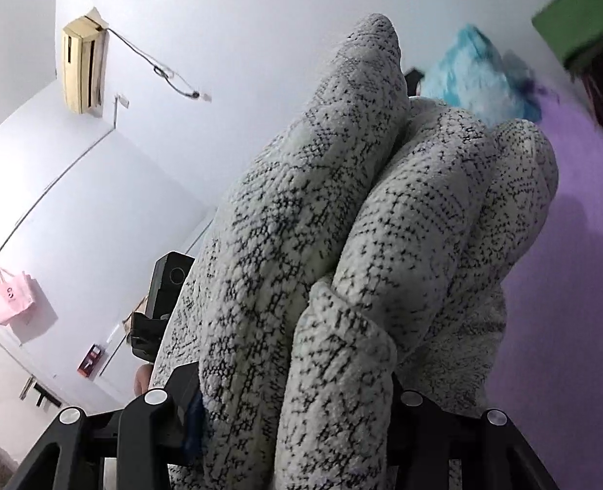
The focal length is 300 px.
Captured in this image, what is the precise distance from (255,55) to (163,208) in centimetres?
136.0

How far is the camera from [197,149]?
1.65 meters

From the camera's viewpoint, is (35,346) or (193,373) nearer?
(193,373)

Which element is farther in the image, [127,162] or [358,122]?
[127,162]

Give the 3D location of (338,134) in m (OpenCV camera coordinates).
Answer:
(0.011, -0.032, 0.083)

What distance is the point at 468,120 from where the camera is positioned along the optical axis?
81 millimetres

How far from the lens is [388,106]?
8.9 cm

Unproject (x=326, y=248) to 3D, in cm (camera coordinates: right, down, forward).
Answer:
(0.6, 0.1, 7.8)

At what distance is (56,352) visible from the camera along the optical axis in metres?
1.33

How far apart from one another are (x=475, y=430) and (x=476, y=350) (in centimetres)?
4.8

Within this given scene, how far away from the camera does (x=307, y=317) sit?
0.231 ft

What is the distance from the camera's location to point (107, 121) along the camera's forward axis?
73.61 inches

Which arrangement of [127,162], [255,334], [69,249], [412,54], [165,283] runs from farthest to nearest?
[127,162] > [69,249] > [412,54] > [165,283] > [255,334]

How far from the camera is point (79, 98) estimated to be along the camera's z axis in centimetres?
153.3

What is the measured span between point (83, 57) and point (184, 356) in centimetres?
211.8

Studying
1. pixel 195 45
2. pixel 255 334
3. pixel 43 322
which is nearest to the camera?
pixel 255 334

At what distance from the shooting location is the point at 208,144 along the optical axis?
1588mm

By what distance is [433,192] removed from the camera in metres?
0.07

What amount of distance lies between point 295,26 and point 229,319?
1197mm

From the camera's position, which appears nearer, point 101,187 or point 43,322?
point 43,322

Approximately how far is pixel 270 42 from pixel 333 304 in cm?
125.5

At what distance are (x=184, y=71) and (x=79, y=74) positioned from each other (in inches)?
35.68

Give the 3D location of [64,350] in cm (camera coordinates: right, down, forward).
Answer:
(-149.4, 63.8, 136.9)
